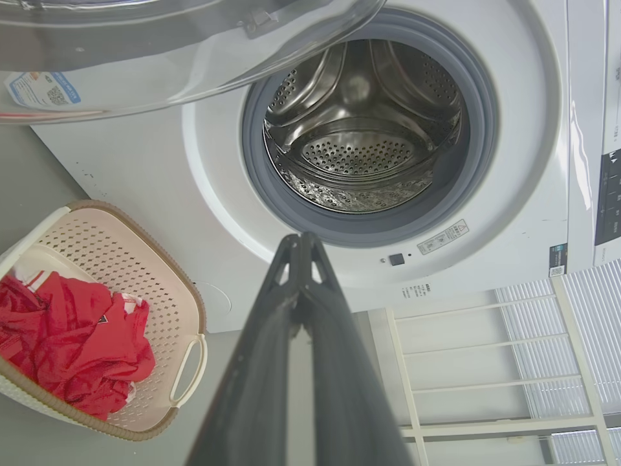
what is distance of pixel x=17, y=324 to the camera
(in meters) 0.385 m.
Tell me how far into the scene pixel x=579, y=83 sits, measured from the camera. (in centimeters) 35.3 cm.
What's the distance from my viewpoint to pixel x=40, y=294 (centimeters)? 40.5 cm.
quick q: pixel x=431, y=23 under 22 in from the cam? Yes.
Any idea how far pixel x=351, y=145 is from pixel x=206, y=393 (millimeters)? 682 mm.
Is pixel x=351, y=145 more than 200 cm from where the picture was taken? No.
